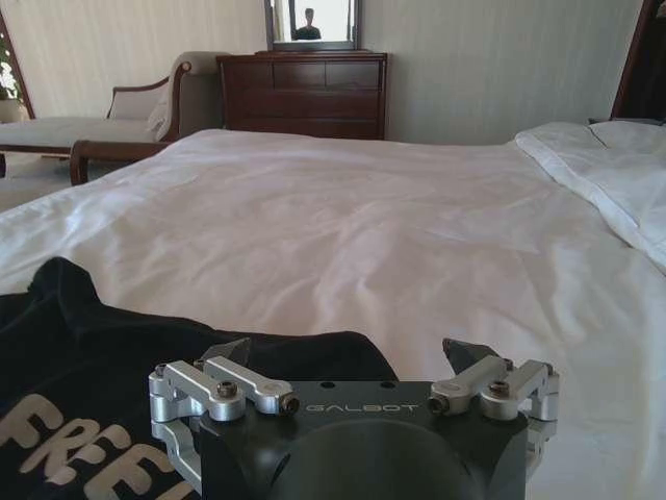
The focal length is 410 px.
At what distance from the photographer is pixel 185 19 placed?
3.098 m

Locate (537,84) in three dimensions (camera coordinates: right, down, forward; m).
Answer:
(1.479, -1.179, 2.838)

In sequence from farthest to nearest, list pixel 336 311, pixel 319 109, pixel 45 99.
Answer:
pixel 45 99, pixel 319 109, pixel 336 311

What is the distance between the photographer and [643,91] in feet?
8.488

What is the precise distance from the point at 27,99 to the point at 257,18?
230.9 cm

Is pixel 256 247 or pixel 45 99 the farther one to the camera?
pixel 45 99

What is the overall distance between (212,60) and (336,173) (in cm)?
224.7

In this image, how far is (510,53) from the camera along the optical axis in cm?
279.1

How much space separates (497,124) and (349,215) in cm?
275.2

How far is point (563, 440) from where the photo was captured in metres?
0.302

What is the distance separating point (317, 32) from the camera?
2940 millimetres

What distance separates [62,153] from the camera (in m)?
3.023

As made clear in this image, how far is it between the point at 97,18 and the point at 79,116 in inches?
33.44

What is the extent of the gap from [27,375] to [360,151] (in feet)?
3.114

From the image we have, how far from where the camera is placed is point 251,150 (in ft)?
3.693

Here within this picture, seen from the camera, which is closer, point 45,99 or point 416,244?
point 416,244

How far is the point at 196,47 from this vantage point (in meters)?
3.174

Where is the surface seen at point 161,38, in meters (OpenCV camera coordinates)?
(-1.306, -1.695, 3.192)

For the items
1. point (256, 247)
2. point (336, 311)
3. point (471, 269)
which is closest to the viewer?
point (336, 311)

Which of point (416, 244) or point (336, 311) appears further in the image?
point (416, 244)

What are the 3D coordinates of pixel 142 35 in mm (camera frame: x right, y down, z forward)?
(-1473, -1724, 3214)

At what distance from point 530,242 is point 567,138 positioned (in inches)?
28.16

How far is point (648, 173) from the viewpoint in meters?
0.685
